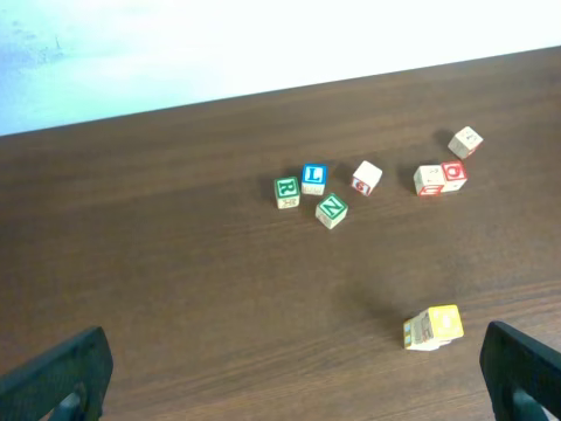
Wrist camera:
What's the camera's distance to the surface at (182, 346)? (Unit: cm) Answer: ~45.0 cm.
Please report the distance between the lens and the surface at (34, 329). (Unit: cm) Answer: ~46.4 cm.
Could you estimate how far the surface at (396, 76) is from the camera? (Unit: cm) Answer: ~63.1 cm.
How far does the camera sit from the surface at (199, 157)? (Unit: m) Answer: ~0.566 m.
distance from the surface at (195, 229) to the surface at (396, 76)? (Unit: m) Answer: ~0.416 m.
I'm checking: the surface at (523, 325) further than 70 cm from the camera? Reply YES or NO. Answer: NO.
